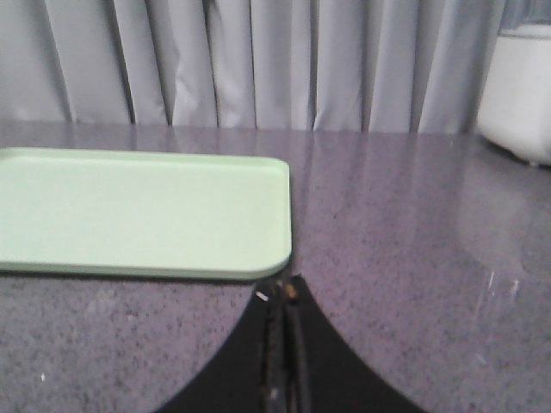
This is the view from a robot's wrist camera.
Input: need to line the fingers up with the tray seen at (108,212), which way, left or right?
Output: To bring the tool in line with the tray, nudge it left.
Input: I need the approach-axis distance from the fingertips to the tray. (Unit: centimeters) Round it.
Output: In the gripper's forward direction, the gap from the tips to the tray measures 28 centimeters.
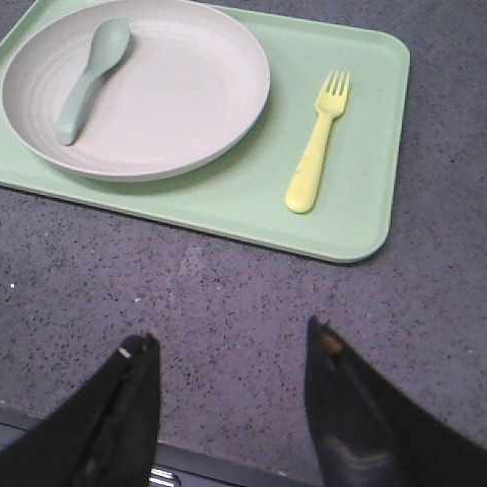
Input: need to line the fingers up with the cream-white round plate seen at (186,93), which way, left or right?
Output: To bring the tool in line with the cream-white round plate, nudge it left.
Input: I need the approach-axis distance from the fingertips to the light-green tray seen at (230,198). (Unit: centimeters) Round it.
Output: In the gripper's forward direction, the gap from the tips to the light-green tray measures 27 centimeters.
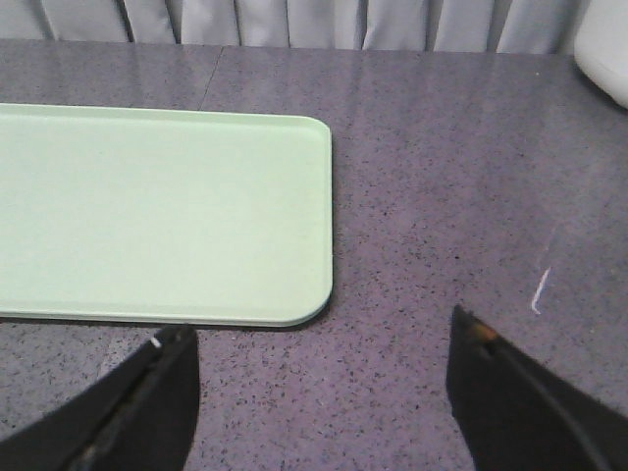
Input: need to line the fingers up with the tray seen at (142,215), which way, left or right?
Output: To bring the tool in line with the tray, nudge it left.
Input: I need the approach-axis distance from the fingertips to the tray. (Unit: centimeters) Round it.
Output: In the gripper's forward direction, the gap from the tips to the tray measures 26 centimeters.
